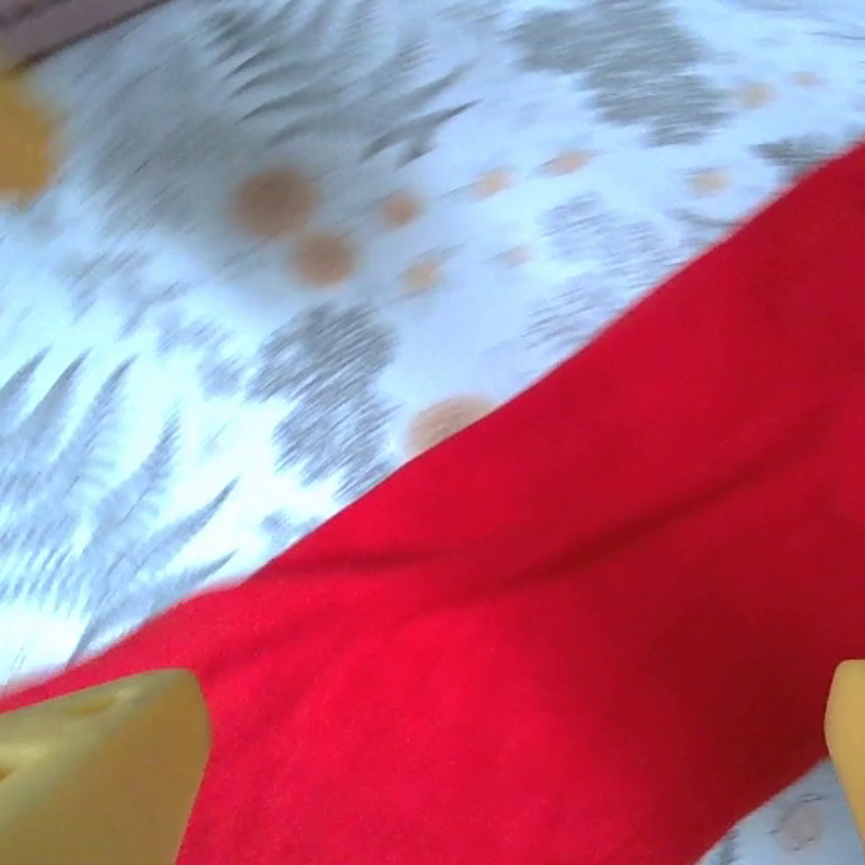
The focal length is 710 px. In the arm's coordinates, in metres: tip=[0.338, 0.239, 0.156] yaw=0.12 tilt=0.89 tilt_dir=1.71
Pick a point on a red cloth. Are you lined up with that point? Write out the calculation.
Red cloth: at (685, 543)
Where the gripper would land, going straight down: (527, 740)
Error right in the image ≈ 0.055 m
Error up in the image ≈ 0.060 m
Image right, in the arm's axes = (cos(yaw), sin(yaw)) = (cos(0.12), sin(0.12)) = (0.993, 0.120)
Image up, in the arm's axes = (-sin(yaw), cos(yaw)) = (-0.120, 0.993)
Move = error right × image right + error up × image up = 0.055 × (0.993, 0.120) + 0.060 × (-0.120, 0.993) = (0.047, 0.066) m
New position = tip + move = (0.338, 0.239) + (0.047, 0.066) = (0.385, 0.305) m
Length of the move = √(0.047² + 0.066²) = 0.081 m
Lined up (within 0.02 m)? 0.081 ≥ 0.02, so no
